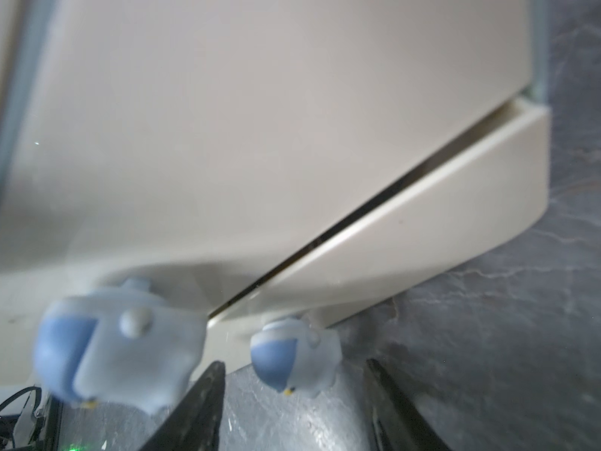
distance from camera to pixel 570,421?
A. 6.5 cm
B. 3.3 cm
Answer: A
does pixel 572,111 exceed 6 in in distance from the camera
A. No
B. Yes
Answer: A
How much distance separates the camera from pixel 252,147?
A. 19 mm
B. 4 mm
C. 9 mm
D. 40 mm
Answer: D
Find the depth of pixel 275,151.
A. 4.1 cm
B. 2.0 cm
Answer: A
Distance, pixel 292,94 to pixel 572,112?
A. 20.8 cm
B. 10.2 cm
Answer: B
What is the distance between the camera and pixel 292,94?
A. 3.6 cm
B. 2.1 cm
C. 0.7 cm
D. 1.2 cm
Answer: A
